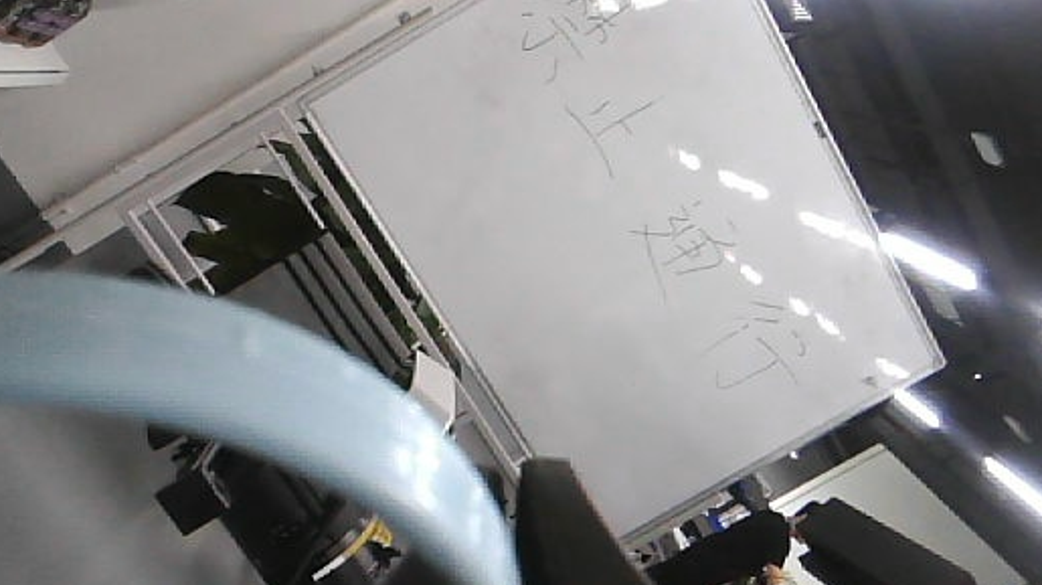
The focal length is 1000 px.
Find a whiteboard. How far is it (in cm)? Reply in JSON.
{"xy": [599, 201], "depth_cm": 205.2}
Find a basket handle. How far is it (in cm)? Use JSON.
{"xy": [197, 371], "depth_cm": 7.0}
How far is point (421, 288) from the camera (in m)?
2.046
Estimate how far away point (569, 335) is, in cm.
210.8
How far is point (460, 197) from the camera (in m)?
2.025
